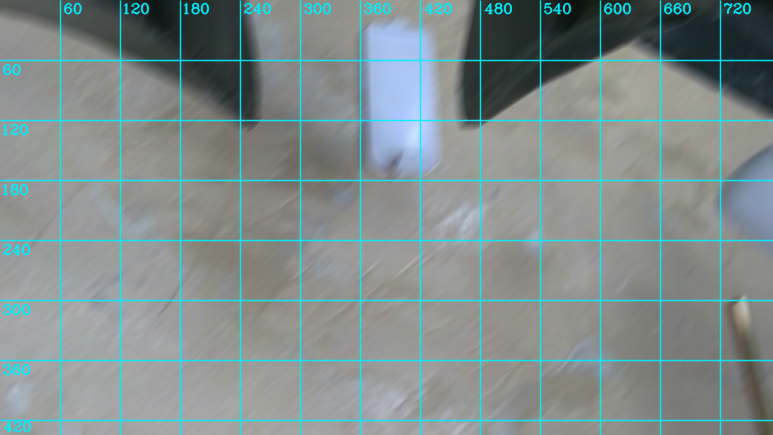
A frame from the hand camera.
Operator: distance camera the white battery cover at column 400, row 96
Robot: 20 centimetres.
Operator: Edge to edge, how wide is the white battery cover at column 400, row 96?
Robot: 3 centimetres.
